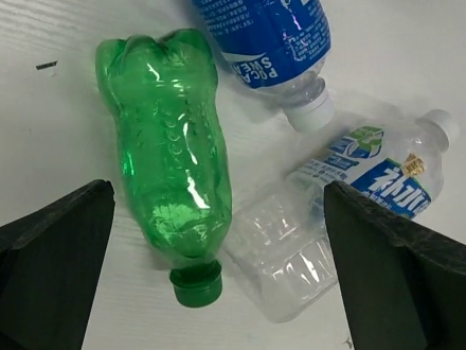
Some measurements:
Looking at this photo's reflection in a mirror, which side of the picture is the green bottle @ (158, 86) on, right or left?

right

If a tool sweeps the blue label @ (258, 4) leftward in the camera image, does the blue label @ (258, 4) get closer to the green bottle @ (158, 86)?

yes

